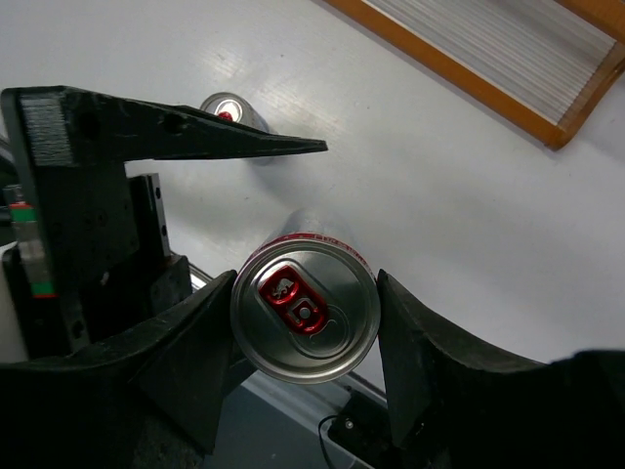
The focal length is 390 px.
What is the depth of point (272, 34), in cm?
46.5
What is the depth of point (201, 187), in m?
0.486
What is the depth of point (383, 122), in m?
0.461
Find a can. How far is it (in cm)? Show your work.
Location: (305, 307)
Edges: (256, 250), (363, 357)
Size in pixels = √((363 - 256)² + (357 - 250)²) = 151 px
Real size ≈ 5.0 cm
Depth = focal length · real size / size in pixels = 390 · 5.0 / 151 = 12.9 cm
